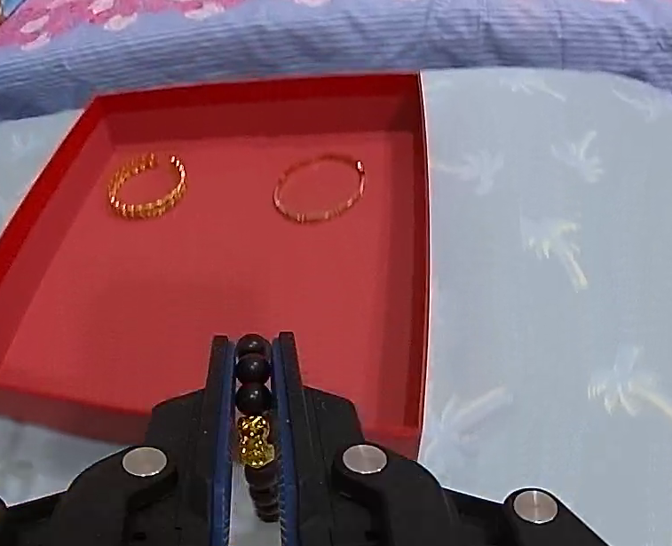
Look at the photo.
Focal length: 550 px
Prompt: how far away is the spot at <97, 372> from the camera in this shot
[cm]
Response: 27.6 centimetres

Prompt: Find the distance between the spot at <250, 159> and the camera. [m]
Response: 0.374 metres

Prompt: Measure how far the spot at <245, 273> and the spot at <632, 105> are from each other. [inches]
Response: 12.5 inches

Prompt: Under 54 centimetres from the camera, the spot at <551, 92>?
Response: yep

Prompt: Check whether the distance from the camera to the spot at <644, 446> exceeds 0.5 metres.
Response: nope

